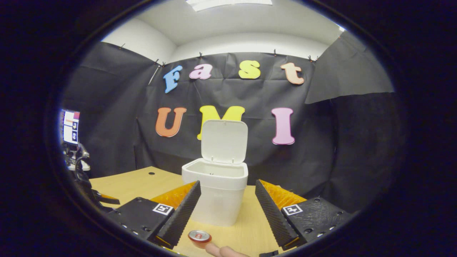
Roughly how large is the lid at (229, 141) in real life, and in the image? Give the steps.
Actual size ≈ 19.3 cm
Edges: (201, 140), (247, 142)
Apparent size = √((247 − 201)² + (142 − 140)²) = 46 px
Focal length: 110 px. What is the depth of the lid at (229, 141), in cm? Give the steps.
Depth = focal length × actual size ÷ apparent size = 110 × 19.3 ÷ 46 = 46.2 cm
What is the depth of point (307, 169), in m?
0.66
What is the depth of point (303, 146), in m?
0.69
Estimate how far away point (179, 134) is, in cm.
88.5
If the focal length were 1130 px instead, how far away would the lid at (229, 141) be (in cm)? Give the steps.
Depth = focal length × actual size ÷ apparent size = 1130 × 19.3 ÷ 46 = 474.1 cm
